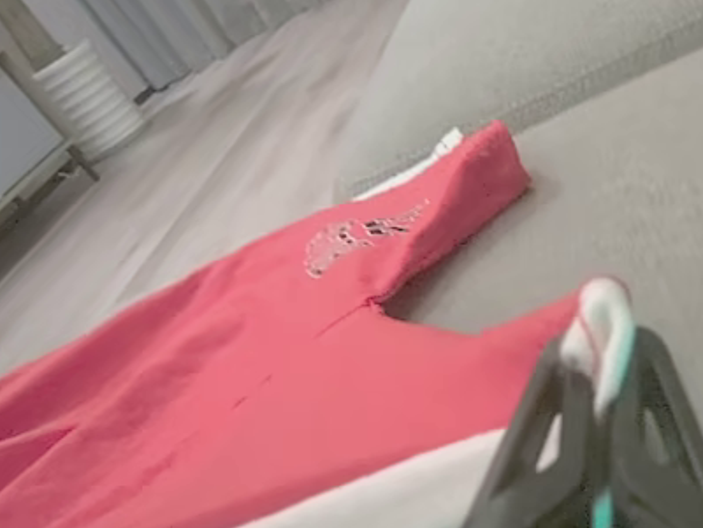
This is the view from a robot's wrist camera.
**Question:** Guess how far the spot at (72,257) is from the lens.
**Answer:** Close to 253.4 cm.

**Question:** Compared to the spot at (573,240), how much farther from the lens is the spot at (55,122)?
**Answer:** Roughly 295.1 cm farther from the camera.

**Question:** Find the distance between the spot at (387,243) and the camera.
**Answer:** The depth is 33.3 cm.

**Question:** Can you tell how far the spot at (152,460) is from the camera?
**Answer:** Somewhere near 29.1 cm.

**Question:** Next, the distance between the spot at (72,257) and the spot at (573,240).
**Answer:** About 237.7 cm.

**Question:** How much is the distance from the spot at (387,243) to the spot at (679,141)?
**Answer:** About 11.5 cm.

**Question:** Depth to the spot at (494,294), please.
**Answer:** Roughly 28.5 cm.

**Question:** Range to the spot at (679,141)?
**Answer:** About 30.1 cm.

